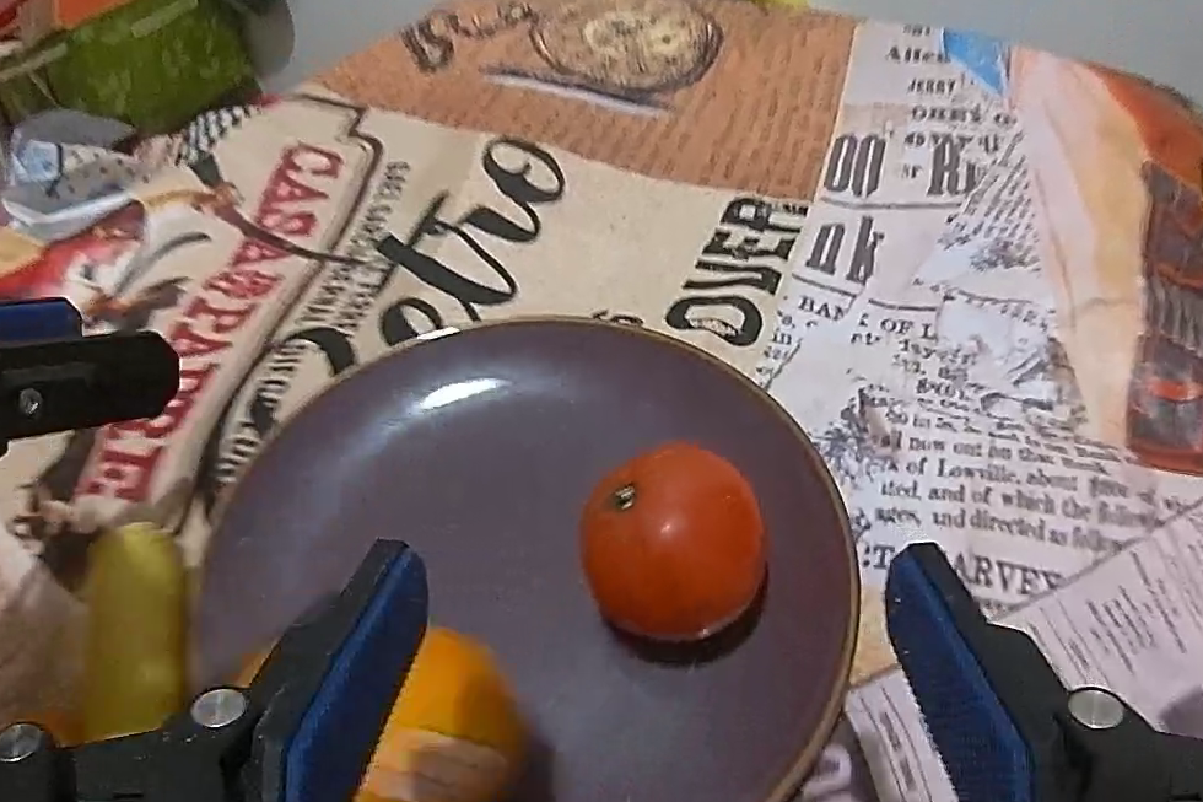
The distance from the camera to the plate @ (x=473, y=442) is 24.3 cm.
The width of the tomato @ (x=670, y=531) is 4.5 cm.
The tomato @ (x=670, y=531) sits 17.5 cm from the camera.
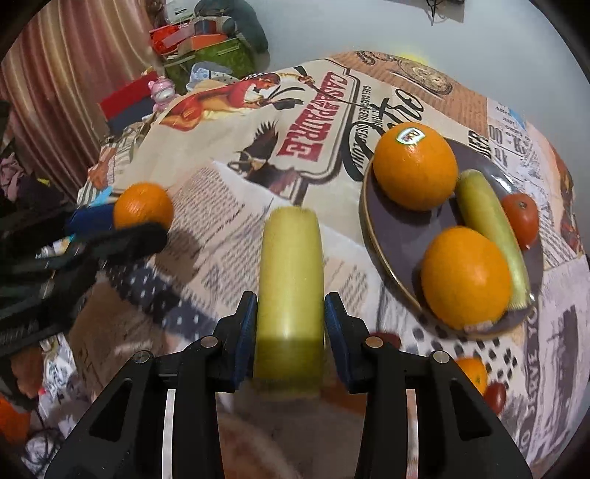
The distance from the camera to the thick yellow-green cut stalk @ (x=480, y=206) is 12.0 cm.
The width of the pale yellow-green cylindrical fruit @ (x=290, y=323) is 3.2 cm.
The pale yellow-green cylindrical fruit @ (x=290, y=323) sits 9.8 cm from the camera.
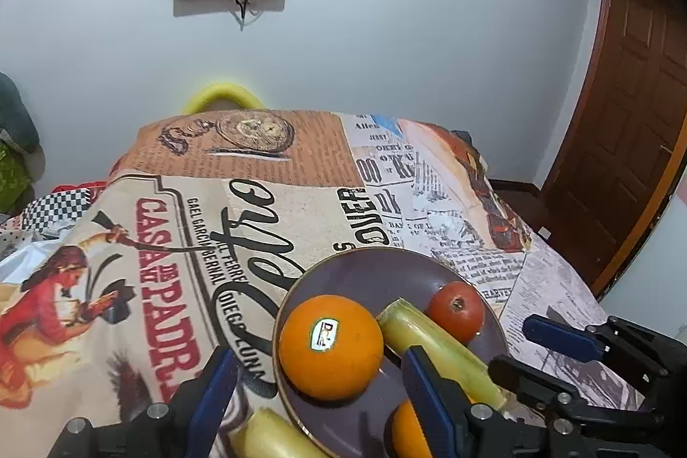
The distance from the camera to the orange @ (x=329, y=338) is 16.1 cm.
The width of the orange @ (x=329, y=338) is 6.2 cm.
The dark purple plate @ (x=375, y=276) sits 25.7 cm from the camera.
